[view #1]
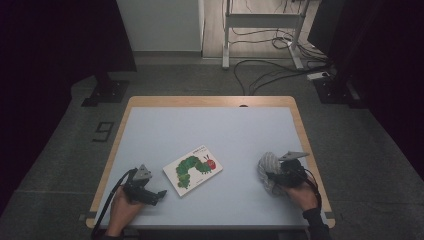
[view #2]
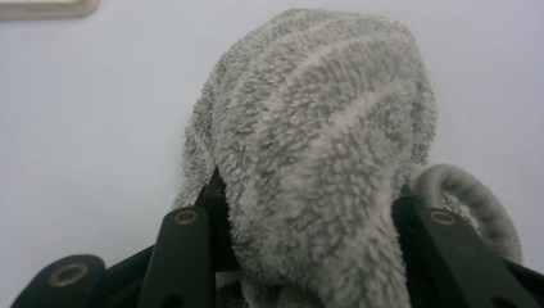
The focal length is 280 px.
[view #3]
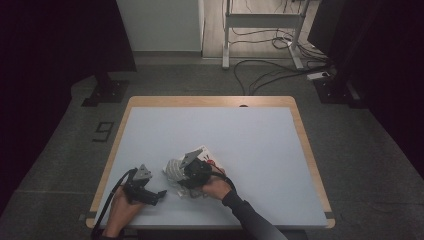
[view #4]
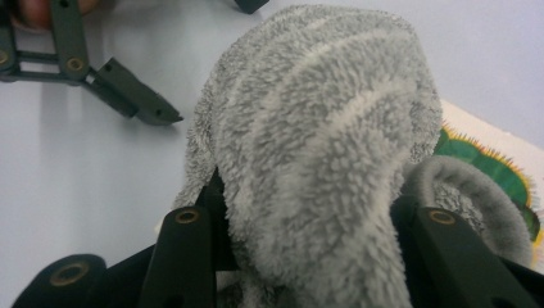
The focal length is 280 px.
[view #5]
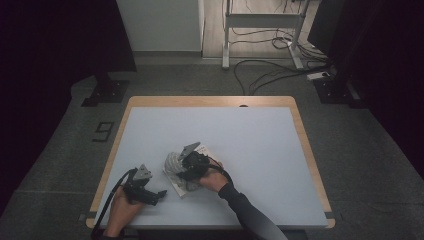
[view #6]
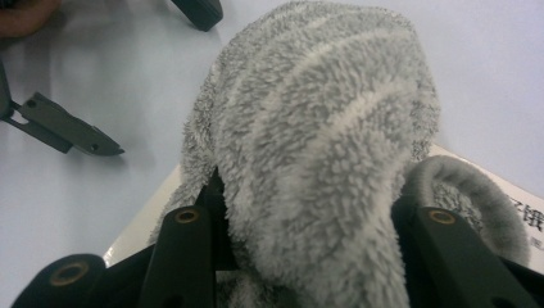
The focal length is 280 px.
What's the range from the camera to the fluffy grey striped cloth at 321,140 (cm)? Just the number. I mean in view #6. 7
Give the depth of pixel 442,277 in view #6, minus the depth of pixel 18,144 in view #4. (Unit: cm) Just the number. -10
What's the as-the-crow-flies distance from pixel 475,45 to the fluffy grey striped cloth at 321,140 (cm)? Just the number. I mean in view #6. 16
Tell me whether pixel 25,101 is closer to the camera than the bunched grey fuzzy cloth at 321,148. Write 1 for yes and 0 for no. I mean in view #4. 0
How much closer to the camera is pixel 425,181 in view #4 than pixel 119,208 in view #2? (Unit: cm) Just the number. 4
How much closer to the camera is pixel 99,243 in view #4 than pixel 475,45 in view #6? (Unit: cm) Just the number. 4
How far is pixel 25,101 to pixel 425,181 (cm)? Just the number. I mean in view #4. 21
